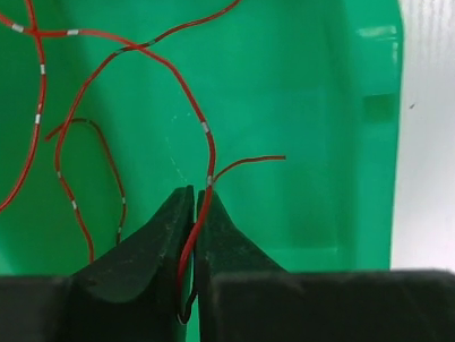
Sideways distance, fingertips to the green bin at pixel (x=379, y=96)? Tell me briefly. Not visible? Then just say "unknown".
Answer: Roughly 1.5 inches to the right for the green bin at pixel (x=379, y=96).
